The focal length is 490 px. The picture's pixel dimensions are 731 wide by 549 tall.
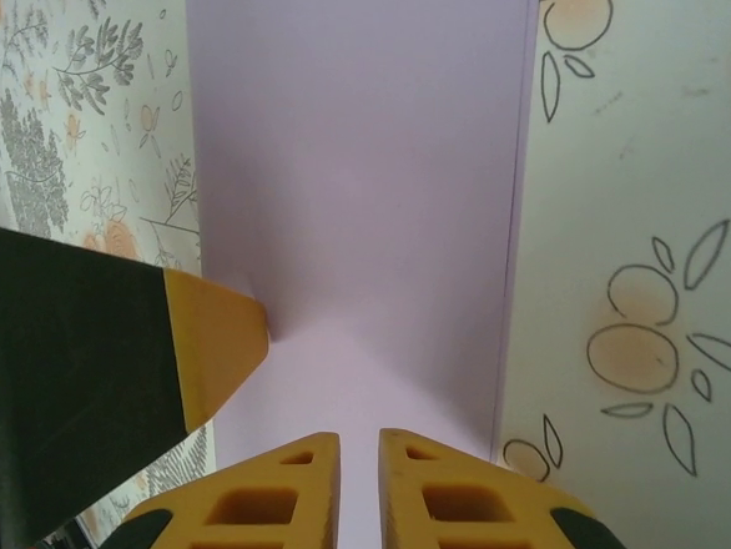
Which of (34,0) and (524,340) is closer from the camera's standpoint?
(524,340)

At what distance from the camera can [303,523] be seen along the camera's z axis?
0.06 metres

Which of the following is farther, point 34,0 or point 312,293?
point 34,0

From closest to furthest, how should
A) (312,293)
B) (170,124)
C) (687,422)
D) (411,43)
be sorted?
(687,422) → (411,43) → (312,293) → (170,124)

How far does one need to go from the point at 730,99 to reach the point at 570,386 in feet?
0.15

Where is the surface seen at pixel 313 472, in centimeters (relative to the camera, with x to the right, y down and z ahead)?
(-0.8, 3.0, 7.4)

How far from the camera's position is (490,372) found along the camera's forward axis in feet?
0.30

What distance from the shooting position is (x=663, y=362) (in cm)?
7.2

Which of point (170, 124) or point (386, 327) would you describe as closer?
point (386, 327)

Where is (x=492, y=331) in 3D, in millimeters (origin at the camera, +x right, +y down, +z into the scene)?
(23, 11, 91)

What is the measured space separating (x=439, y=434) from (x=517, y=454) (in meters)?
0.02

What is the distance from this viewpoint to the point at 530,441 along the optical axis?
0.294 ft

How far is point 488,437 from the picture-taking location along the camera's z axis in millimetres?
96

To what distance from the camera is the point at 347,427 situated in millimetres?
127

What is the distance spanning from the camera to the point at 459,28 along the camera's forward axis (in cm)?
8.5

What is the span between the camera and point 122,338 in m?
0.10

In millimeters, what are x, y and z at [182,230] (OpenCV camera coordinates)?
(-65, -16, 173)

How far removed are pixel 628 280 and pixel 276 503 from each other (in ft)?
0.20

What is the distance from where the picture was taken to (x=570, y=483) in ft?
0.28

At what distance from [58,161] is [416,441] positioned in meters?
0.27

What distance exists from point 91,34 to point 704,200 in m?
0.23

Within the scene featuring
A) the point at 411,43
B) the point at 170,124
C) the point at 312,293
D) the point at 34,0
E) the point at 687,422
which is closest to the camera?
the point at 687,422

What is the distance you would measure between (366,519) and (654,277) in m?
0.10
